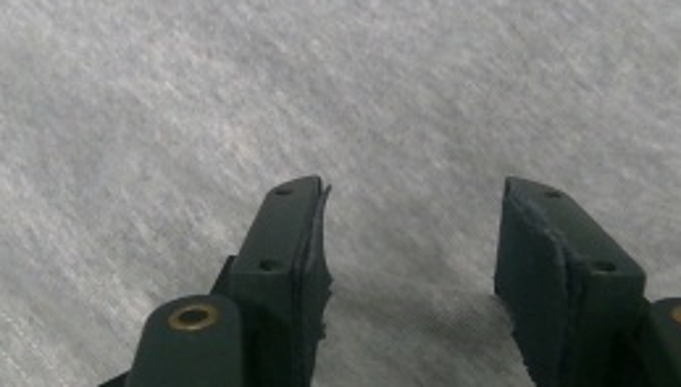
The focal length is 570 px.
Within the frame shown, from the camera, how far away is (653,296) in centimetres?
11.4

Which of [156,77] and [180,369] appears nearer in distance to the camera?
[180,369]

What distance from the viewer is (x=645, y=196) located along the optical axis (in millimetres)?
124

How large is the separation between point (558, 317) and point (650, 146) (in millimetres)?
72

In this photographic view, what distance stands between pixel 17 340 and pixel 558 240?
118mm

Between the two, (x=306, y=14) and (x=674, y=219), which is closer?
(x=674, y=219)

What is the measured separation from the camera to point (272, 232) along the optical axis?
8.6cm

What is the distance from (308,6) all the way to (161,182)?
63 mm

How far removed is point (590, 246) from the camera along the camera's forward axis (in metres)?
0.077

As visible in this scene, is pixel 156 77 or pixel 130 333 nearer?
pixel 130 333

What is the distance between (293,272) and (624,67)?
0.351 feet

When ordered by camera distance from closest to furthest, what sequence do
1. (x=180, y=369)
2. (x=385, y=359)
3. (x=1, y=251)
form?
(x=180, y=369) < (x=385, y=359) < (x=1, y=251)

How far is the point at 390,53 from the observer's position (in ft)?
0.490

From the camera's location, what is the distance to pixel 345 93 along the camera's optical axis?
5.75 inches

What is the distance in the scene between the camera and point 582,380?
2.92 inches

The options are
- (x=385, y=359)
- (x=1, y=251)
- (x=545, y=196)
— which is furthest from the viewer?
(x=1, y=251)

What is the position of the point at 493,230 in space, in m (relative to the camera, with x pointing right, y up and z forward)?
(0.034, -0.008, 0.126)

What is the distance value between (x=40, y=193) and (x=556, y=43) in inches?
5.32

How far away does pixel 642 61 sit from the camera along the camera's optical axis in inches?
5.45

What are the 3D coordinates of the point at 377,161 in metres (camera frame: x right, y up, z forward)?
(0.009, 0.007, 0.137)

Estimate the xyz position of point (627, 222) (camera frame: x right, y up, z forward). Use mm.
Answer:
(63, -6, 122)

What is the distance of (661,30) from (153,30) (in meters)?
0.135

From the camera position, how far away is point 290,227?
0.288 ft
